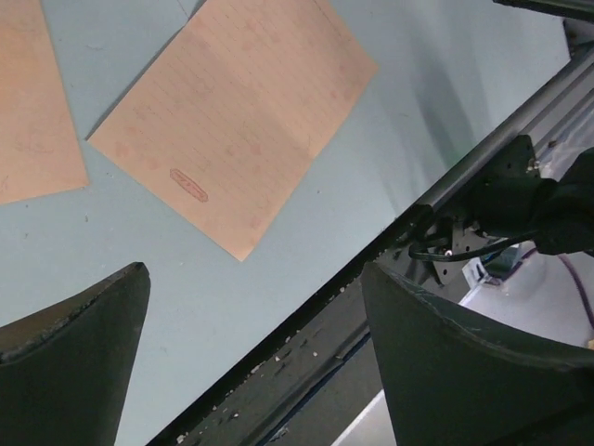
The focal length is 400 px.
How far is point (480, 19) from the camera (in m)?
0.409
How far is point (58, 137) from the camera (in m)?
0.243
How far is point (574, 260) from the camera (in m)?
0.545
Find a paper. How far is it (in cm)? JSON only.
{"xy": [218, 129], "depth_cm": 29.0}
